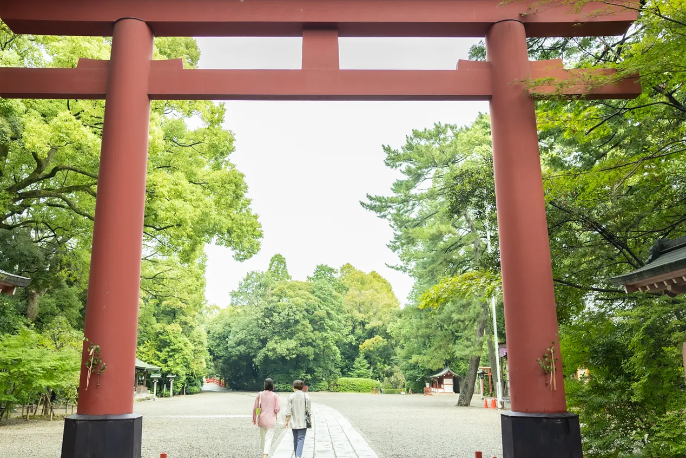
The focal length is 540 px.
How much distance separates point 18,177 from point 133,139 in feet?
35.7

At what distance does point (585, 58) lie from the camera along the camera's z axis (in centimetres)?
934

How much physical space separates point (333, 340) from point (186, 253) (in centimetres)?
3068

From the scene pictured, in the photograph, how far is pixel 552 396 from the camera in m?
5.78

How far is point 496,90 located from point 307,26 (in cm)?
249

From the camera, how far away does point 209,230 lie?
16.0m

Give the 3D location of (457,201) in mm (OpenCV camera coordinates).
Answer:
(2480, -592, 11831)

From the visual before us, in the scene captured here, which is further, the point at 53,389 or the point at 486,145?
the point at 486,145

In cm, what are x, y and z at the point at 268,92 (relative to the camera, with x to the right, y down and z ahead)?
(-91, -165, 652)

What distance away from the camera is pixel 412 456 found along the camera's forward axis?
34.5 ft

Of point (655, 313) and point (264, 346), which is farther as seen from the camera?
point (264, 346)

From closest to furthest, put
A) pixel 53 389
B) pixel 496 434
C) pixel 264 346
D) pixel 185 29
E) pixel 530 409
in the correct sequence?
pixel 530 409 < pixel 185 29 < pixel 496 434 < pixel 53 389 < pixel 264 346

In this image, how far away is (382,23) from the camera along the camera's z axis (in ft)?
22.5

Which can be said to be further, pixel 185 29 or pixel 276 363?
pixel 276 363

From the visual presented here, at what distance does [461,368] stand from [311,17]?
107ft

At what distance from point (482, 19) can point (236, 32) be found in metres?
3.10

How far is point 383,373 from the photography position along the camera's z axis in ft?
155

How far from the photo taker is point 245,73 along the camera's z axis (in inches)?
258

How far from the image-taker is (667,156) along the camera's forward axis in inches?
296

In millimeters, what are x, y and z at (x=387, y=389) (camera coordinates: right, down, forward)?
(3648, 13221, 44209)

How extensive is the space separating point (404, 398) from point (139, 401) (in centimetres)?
1616

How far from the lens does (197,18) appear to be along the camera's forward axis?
21.9 ft

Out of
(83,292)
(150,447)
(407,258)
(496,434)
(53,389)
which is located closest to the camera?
(150,447)
